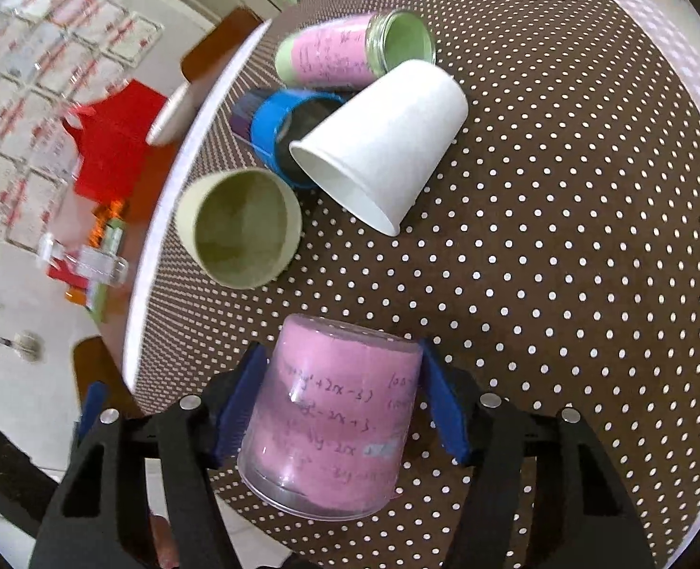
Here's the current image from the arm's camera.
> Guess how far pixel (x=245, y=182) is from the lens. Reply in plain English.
The camera is 6.7 inches from pixel (x=245, y=182).
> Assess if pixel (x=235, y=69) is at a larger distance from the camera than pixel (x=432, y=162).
yes
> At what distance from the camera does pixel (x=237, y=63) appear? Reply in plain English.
Somewhere near 17.8 inches.
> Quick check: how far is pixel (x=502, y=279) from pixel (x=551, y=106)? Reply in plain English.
roughly 4.5 inches
